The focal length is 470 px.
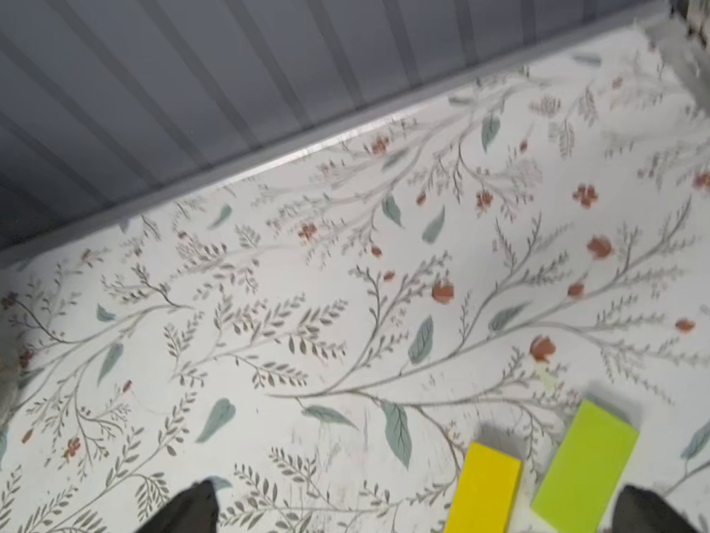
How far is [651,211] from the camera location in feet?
0.929

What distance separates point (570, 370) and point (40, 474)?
37.4cm

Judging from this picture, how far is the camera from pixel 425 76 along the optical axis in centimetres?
43.9

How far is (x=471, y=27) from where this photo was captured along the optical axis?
40.1 centimetres

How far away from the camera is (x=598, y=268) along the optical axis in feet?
0.926

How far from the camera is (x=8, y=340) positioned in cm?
46.2

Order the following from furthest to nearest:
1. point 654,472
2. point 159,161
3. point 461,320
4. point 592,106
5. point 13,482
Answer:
point 159,161 > point 13,482 > point 592,106 > point 461,320 > point 654,472

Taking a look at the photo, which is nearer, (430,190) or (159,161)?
(430,190)

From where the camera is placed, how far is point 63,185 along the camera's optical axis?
1.667 ft

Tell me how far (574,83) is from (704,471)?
0.886ft

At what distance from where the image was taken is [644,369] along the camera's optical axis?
24.7 cm

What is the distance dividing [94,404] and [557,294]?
34.6 centimetres

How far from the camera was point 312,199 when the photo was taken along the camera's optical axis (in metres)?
0.404

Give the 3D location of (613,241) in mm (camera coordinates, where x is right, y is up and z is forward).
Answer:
(168, 15, 285)

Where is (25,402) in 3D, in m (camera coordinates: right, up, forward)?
(-0.254, -0.098, 0.419)

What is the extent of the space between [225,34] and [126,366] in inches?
10.05

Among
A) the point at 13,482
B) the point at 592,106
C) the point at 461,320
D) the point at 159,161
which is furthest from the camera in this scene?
the point at 159,161

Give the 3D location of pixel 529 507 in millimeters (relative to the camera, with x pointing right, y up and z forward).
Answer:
(93, -118, 244)

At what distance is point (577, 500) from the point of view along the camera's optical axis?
0.733 feet

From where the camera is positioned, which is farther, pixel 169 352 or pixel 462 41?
pixel 462 41

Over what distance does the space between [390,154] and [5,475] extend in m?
0.363

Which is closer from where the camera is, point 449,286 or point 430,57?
point 449,286

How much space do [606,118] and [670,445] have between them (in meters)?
0.216
